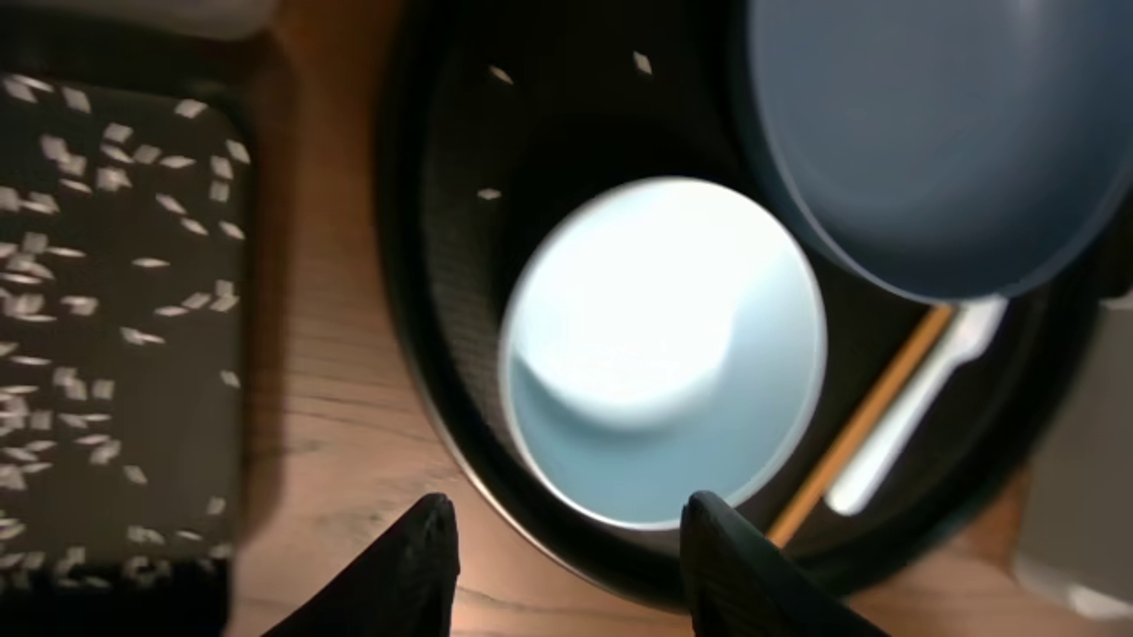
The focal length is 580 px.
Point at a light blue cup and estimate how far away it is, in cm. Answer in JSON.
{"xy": [662, 342], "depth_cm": 24.0}
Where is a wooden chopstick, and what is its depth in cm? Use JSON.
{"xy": [926, 335], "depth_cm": 27.9}
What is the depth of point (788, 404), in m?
0.22
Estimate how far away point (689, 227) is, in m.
0.22
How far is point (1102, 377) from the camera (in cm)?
29.7
